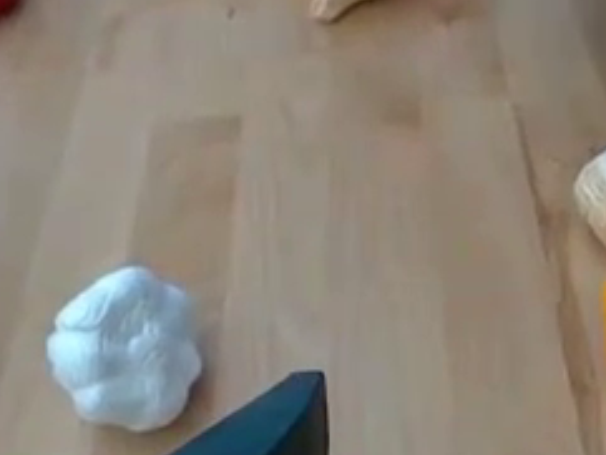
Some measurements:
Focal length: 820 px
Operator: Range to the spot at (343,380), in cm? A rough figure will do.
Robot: Depth: 32 cm.
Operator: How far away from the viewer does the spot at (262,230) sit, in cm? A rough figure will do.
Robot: Looks like 38 cm.
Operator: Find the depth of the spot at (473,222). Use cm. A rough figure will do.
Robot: Estimated at 36 cm.
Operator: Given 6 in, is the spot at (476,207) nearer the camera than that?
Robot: no
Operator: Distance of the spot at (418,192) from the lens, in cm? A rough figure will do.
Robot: 38 cm.
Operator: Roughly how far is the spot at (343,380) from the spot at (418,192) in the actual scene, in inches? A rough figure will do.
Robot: Straight line: 4 in.
